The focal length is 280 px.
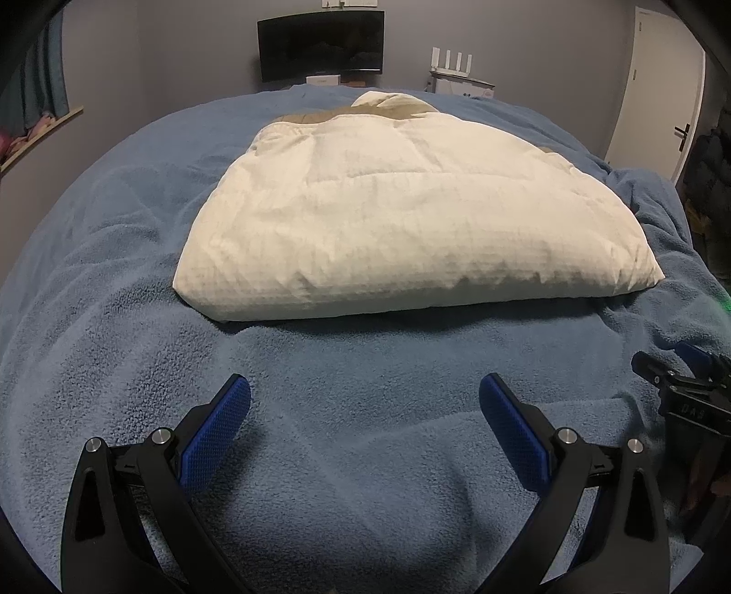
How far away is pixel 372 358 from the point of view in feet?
0.608

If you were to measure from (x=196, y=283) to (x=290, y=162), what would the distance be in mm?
169

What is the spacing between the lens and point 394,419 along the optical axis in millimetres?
162

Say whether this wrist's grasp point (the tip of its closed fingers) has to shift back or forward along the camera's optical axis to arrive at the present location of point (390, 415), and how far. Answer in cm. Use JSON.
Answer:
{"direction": "forward", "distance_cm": 3.3}

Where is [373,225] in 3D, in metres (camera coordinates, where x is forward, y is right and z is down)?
(0.192, 0.005, -0.052)

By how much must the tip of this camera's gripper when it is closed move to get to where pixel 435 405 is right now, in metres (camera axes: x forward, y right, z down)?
(0.037, 0.044, 0.033)

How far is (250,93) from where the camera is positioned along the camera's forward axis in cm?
130.3

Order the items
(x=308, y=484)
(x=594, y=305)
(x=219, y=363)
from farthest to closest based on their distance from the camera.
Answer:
(x=594, y=305), (x=219, y=363), (x=308, y=484)

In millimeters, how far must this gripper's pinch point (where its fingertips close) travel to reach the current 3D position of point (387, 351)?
60

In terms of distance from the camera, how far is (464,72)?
1237mm

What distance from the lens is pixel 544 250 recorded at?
188 mm

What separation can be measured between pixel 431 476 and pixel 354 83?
5.642ft

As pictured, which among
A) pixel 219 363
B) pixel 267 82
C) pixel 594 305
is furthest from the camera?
pixel 267 82

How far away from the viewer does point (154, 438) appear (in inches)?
2.52

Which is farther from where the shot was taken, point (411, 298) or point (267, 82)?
point (267, 82)

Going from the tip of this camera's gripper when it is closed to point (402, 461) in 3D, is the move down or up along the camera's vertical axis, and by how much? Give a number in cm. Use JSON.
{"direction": "down", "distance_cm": 6.0}

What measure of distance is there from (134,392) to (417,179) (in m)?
0.258

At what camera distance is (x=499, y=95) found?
133.5 cm

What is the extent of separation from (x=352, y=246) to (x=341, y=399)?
99 mm

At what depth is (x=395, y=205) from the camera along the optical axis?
0.657 feet

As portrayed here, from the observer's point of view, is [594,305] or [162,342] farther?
[594,305]

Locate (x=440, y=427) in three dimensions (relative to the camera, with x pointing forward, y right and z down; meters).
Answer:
(0.158, 0.045, 0.079)

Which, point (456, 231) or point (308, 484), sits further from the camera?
point (456, 231)

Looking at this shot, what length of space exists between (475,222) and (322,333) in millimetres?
136

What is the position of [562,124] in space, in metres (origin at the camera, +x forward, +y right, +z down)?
(1.425, 1.477, -1.319)

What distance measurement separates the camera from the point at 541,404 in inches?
6.52

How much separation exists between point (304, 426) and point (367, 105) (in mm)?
408
